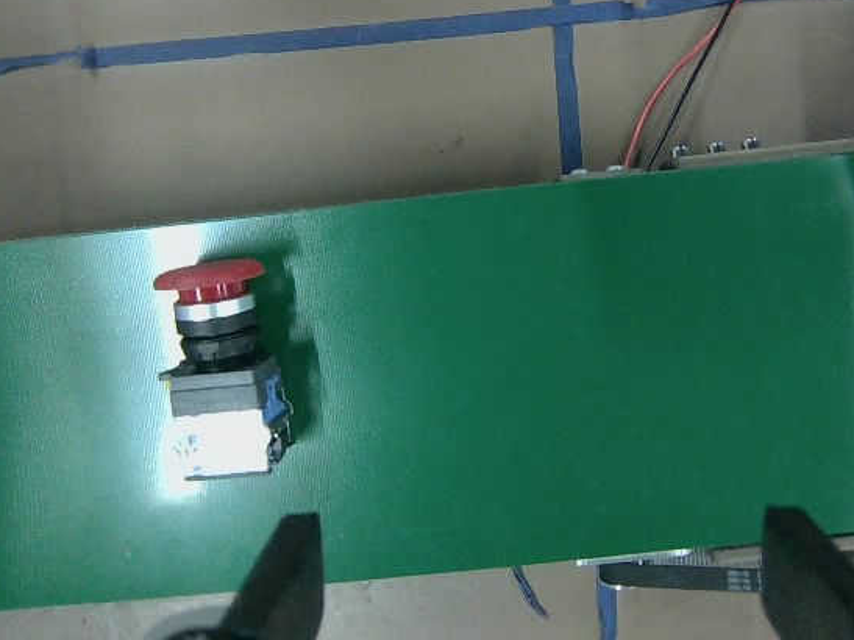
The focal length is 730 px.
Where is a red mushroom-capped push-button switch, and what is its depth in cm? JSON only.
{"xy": [219, 280], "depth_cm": 27.2}
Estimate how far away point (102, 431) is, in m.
0.296
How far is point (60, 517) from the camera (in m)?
0.295
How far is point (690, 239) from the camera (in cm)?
28.6
